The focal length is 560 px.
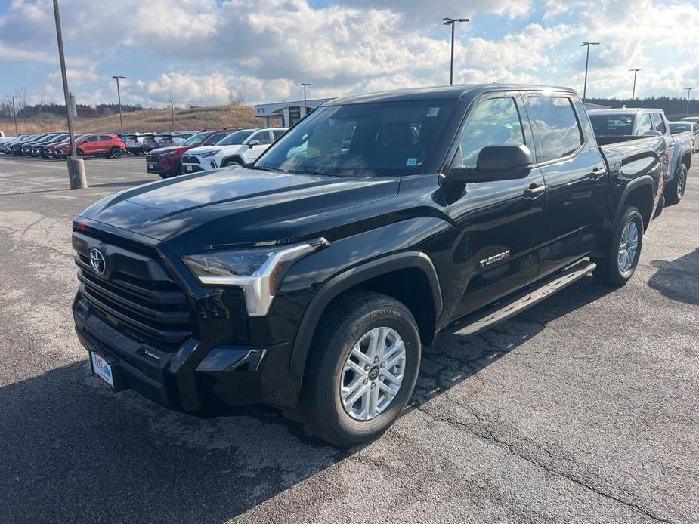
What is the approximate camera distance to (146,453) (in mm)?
3064

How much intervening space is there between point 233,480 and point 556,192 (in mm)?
3017

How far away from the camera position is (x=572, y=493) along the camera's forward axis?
267 centimetres

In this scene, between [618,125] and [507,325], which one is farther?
[618,125]

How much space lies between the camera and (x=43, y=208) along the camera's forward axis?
1205cm

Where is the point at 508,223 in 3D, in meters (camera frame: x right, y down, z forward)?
(1.06, -0.26, 3.73)

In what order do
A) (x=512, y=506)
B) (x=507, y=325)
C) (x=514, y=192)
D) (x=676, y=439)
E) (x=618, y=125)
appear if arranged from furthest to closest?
1. (x=618, y=125)
2. (x=507, y=325)
3. (x=514, y=192)
4. (x=676, y=439)
5. (x=512, y=506)

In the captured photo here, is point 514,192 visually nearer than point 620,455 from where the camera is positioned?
No

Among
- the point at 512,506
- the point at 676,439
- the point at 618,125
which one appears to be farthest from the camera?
the point at 618,125

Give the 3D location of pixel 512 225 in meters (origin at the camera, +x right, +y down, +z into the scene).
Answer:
(1.10, -0.25, 3.78)

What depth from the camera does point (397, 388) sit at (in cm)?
319

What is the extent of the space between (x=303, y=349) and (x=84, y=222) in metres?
1.47

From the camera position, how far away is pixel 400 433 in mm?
3217

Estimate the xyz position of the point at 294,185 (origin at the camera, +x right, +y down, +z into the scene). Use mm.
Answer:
(-319, -444, 3244)

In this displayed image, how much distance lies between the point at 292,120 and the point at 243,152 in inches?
1324

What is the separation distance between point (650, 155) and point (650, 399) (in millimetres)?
3303

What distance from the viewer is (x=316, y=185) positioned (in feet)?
10.5

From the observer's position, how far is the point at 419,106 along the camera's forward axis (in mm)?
3758

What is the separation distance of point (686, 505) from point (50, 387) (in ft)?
12.5

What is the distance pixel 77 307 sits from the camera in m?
3.35

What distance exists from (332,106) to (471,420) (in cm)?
261

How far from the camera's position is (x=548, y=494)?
2.67 m

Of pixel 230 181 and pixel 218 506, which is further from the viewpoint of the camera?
pixel 230 181
